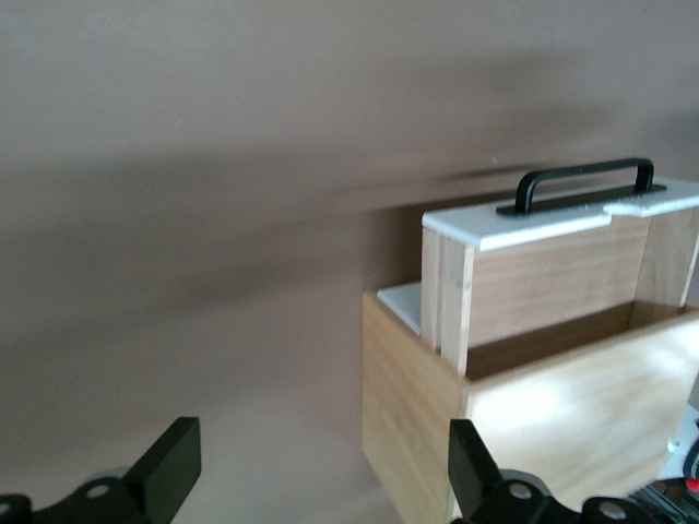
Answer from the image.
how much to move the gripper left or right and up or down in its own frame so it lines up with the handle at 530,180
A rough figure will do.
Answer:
Right by 0.17 m and up by 0.12 m.
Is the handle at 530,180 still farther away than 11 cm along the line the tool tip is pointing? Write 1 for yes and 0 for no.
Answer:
1
